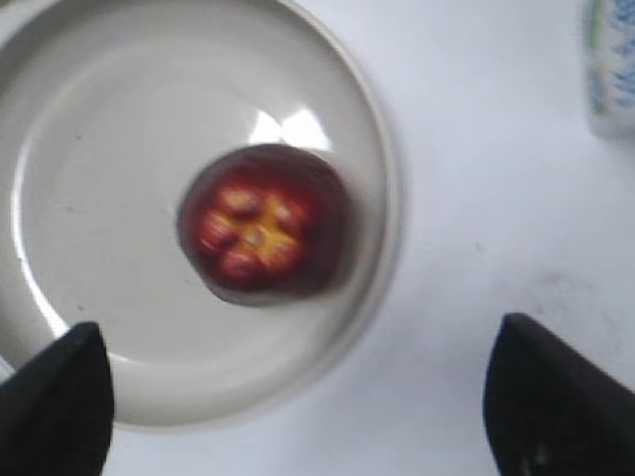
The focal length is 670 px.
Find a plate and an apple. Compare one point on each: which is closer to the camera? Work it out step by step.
Plate: at (48, 206), depth ~ 31.8 cm
Apple: at (261, 222), depth ~ 25.8 cm
Depths: 25.8 < 31.8
Answer: apple
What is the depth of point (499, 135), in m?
0.280
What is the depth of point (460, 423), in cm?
29.9
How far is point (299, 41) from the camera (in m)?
0.285
